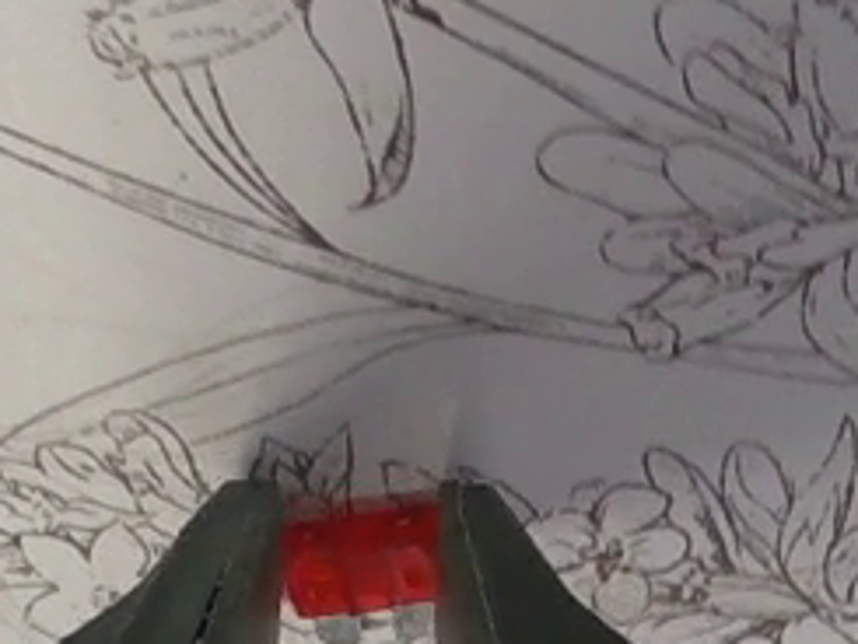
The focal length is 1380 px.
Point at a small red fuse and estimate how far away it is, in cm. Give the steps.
Position in the image: (362, 551)
Opposite edges: (355, 502), (373, 612)
Span in the image = √((373 - 355)² + (612 - 502)²) = 111 px
Actual span ≈ 1.3 cm
Depth = focal length · actual span / span in the image = 1380 · 1.3 / 111 = 16.2 cm
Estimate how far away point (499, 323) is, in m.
0.138
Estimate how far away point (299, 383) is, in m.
0.142
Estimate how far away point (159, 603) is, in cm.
10.4
